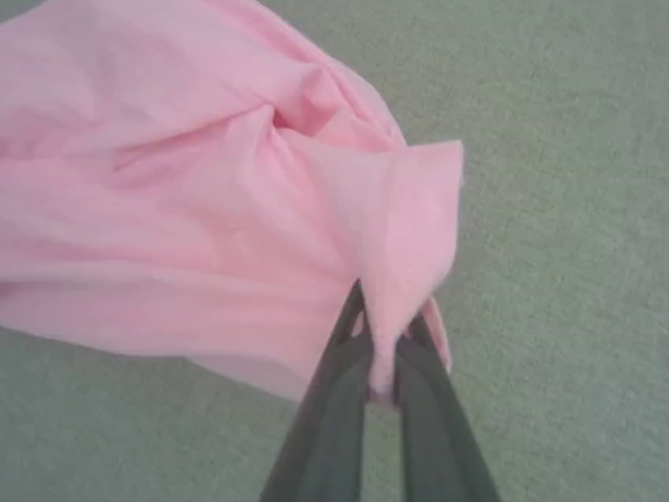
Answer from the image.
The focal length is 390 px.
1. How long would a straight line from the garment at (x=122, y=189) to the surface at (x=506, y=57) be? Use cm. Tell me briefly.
20.6 cm or so.
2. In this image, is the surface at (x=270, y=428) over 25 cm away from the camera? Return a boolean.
false
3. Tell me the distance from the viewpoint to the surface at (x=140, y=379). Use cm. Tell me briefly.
I'd estimate 19.1 cm.
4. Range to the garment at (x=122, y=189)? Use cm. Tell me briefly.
The depth is 17.8 cm.
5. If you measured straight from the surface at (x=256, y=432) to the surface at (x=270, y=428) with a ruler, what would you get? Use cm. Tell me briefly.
Around 0.7 cm, point to point.
